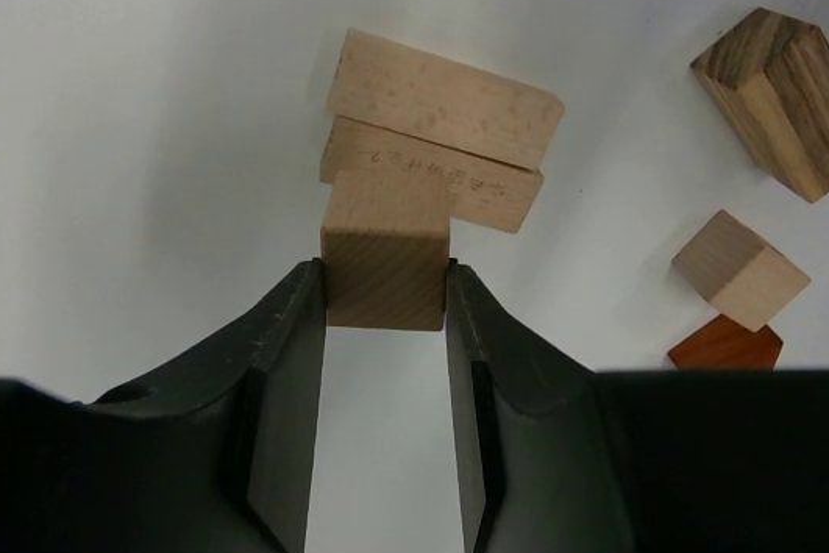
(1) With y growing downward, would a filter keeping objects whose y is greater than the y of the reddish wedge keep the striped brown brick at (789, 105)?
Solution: no
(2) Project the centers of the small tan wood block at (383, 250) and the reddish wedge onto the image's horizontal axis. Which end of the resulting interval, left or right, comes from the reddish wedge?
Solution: right
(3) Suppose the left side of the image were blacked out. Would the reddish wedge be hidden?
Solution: no
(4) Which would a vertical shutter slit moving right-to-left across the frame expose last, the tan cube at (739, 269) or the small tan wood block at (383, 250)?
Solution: the small tan wood block
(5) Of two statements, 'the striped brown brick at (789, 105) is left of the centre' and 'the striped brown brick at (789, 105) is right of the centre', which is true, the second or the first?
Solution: the second
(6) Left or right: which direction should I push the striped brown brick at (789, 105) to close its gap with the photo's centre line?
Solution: left
